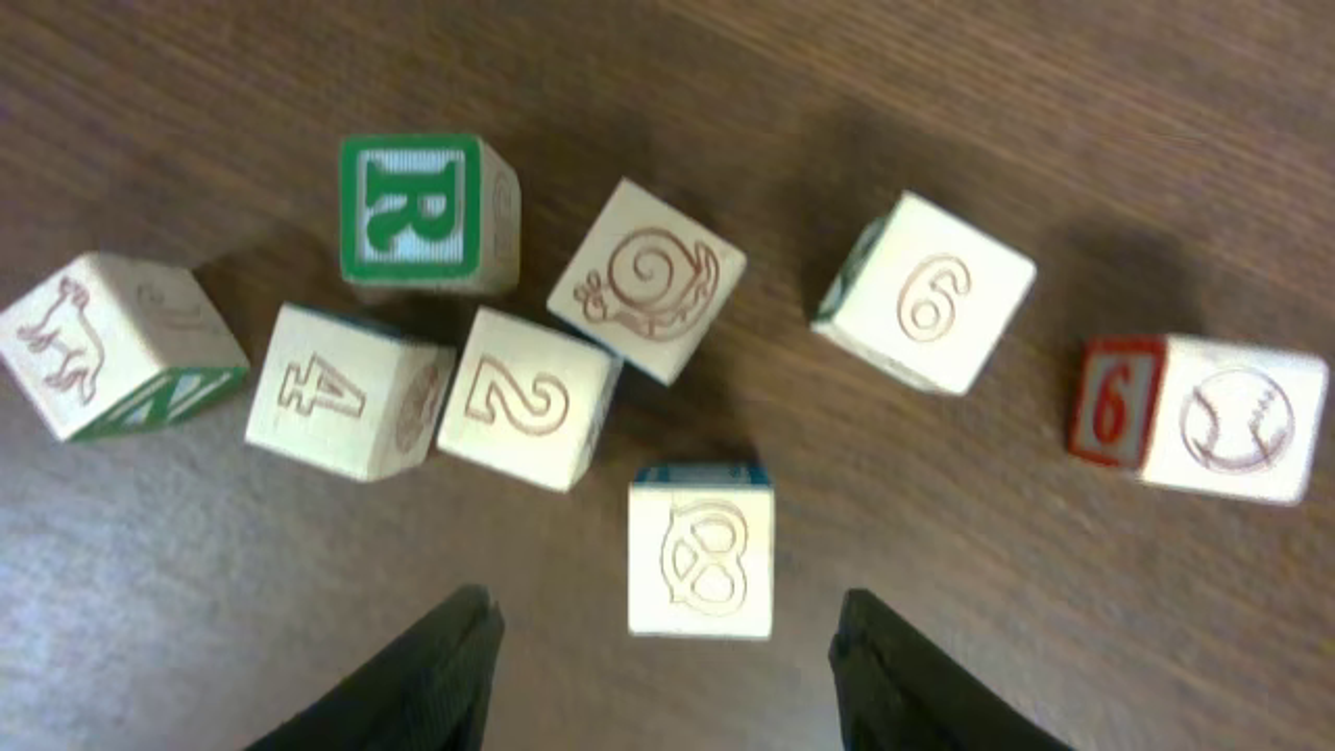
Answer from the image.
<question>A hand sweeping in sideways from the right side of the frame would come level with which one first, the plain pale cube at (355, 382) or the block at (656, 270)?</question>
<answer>The block.</answer>
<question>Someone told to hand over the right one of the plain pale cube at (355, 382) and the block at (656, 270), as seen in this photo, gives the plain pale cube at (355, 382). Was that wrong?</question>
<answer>Yes.</answer>
